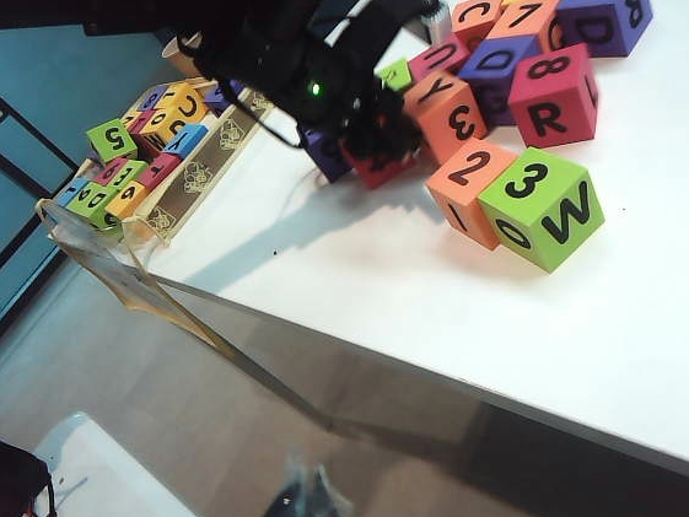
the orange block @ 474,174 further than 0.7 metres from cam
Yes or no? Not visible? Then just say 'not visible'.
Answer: No.
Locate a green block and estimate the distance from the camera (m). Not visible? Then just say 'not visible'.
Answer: 539,206, 0.334 metres
